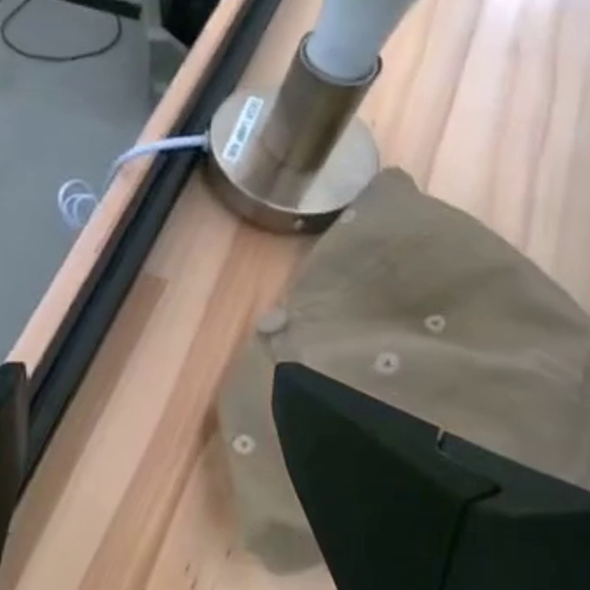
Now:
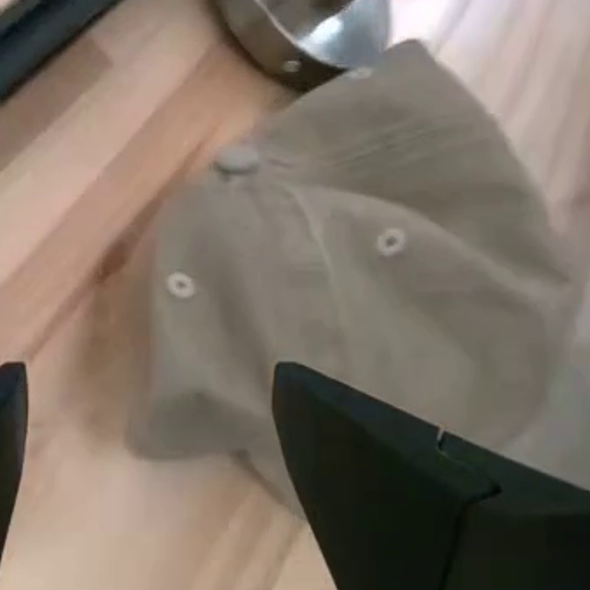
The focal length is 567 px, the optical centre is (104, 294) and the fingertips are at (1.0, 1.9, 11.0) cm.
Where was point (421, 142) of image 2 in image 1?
[414, 255]
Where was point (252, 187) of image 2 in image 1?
[287, 340]
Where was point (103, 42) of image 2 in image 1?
[156, 269]
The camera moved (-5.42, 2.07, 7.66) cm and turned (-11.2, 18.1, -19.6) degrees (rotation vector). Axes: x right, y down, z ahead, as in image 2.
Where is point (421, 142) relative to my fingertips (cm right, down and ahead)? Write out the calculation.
Same point in image 1: (414, 255)
Lens distortion: small
Corrected for the turn = (414, 255) rotated by (11.2, -18.1, 19.6) degrees = (229, 222)
Parallax in x = 229 - 421 = -192 px
Pixels from centre = 229 - 104 = 125 px
Depth = (focal length * move right - pixels from centre * move ahead) / parallax = (567 * (-5.42) - 125 * 7.66) / (-192) = (-3073.14 - 957.5) / (-192) = -4030.64 / (-192) = 21.0 cm
Right of the camera ~ 11.9 cm
Down from the camera ~ -5.7 cm
From the fingertips = (right, down, depth) - fingertips = (11.9, -5.7, 21.0) - (1.0, 1.9, 11.0) = (10.9, -7.6, 10.0) cm
Would closing now pinch that exact spot? no
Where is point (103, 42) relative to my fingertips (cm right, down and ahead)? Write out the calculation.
Same point in image 1: (156, 269)
Lens distortion: small
Corrected for the turn = (156, 269) rotated by (11.2, -18.1, 19.6) degrees = (2, 144)
Parallax in y = 144 - 42 = 102 px
Pixels from centre = 144 - 294 = -150 px
Depth = (focal length * move down - pixels from centre * move ahead) / parallax = (567 * 2.07 - (-150) * 7.66) / 102 = (1173.69 - (-1149)) / 102 = 2322.69 / 102 = 22.8 cm
Right of the camera = (x - centre x) * depth / focal length = (103 - 104) * 22.8 / 567 = 0.0 cm
Down from the camera = (y - centre y) * depth / focal length = (42 - 294) * 22.8 / 567 = -10.1 cm
From the fingertips = (right, down, depth) - fingertips = (0.0, -10.1, 22.8) - (1.0, 1.9, 11.0) = (-1.0, -12.0, 11.8) cm
Would closing now pinch that exact spot? no
